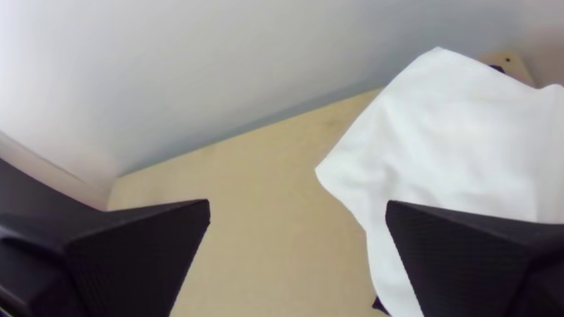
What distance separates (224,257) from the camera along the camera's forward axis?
466 mm

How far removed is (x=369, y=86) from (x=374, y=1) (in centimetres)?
17.9

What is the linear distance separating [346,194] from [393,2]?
0.293m

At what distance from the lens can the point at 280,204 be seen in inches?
17.40

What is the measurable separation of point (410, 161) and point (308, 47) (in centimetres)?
28.9

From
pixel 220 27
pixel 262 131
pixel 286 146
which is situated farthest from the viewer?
pixel 262 131

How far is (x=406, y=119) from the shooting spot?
0.770 feet

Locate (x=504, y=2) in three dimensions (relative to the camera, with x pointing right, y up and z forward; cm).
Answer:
(34.9, 23.9, 29.7)

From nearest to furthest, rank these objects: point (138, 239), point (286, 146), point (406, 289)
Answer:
point (138, 239) → point (406, 289) → point (286, 146)

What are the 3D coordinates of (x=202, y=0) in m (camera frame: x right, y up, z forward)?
(-0.123, 0.232, 0.368)

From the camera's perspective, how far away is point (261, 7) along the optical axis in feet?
1.239

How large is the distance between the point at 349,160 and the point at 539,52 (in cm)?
49.2

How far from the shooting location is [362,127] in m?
0.260

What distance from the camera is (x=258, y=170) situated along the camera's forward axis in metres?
0.501

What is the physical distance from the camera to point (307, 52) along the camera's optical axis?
0.449 m

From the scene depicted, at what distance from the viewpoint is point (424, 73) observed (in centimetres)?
23.8

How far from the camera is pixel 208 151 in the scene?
0.627m

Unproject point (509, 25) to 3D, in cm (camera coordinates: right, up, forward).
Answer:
(38.4, 21.8, 33.0)

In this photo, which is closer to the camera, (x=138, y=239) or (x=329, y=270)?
(x=138, y=239)

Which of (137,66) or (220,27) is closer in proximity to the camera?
(220,27)

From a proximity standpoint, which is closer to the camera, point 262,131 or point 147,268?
point 147,268

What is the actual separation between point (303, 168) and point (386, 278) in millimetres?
255

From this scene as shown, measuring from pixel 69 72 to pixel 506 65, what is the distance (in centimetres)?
83.6
